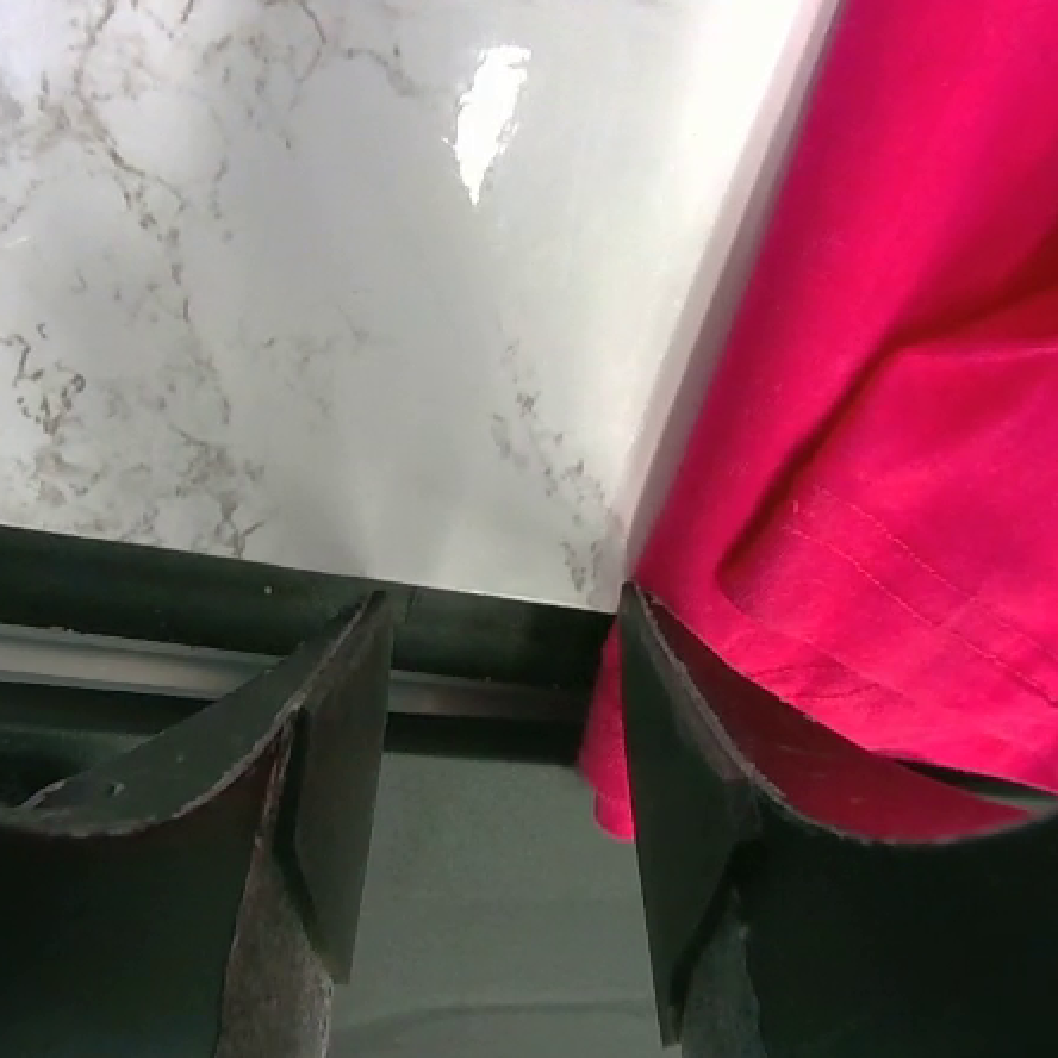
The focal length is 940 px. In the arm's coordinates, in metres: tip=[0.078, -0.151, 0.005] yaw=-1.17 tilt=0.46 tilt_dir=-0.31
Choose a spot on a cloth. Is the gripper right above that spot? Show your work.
Cloth: pixel (956, 518)
Where the gripper would land: (493, 614)
Gap right in the image ≈ 0.077 m
Gap up in the image ≈ 0.010 m
Image right, in the arm's axes = (cos(yaw), sin(yaw)) = (cos(-1.17), sin(-1.17)) = (0.390, -0.921)
Image up, in the arm's axes = (-sin(yaw), cos(yaw)) = (0.921, 0.390)
Move = gap right × image right + gap up × image up = 0.077 × (0.390, -0.921) + 0.010 × (0.921, 0.390) = (0.039, -0.067) m
Target = tip + move = (0.078, -0.151) + (0.039, -0.067) = (0.117, -0.218) m
Distance to move = √(0.039² + (-0.067)²) = 0.078 m
Lined up (within 0.02 m)? 0.078 ≥ 0.02, so no
